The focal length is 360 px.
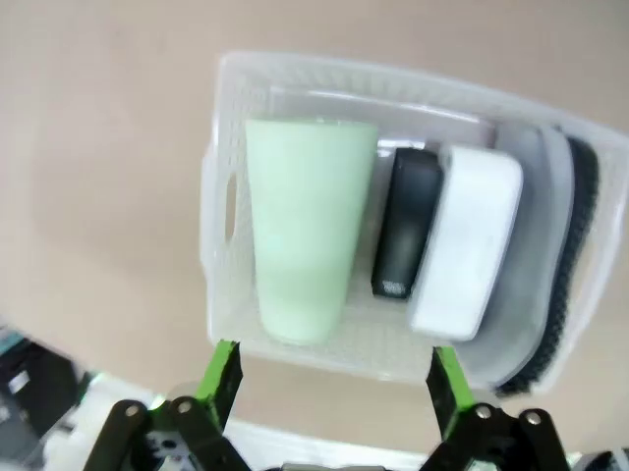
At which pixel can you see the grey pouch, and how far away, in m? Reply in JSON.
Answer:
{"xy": [535, 236], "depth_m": 0.199}

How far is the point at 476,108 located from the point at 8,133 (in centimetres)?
57.1

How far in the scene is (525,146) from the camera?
0.203m

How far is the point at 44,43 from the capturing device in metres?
0.300

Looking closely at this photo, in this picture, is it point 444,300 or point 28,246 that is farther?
point 28,246

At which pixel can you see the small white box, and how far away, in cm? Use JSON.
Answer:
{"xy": [470, 240], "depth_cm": 21.4}

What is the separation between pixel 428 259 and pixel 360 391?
0.621ft

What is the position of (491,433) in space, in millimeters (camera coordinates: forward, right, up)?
(82, 52, -53)

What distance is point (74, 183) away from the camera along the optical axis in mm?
355

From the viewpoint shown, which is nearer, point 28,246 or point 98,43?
point 98,43

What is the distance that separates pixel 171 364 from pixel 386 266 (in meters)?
0.309

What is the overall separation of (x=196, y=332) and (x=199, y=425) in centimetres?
31.4

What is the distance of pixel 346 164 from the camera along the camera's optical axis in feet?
0.607

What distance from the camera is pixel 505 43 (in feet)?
0.691

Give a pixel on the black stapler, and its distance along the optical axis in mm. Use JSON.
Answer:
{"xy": [408, 225], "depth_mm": 228}

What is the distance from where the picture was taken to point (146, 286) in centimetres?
37.5

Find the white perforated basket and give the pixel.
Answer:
(220, 211)

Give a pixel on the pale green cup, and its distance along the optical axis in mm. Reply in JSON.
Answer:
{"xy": [306, 225], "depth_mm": 198}

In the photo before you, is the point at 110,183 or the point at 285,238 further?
the point at 110,183

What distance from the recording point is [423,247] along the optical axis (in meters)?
0.234

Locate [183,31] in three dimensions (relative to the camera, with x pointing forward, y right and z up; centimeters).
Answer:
(26.5, -11.1, 19.0)

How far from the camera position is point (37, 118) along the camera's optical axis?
33.9 centimetres
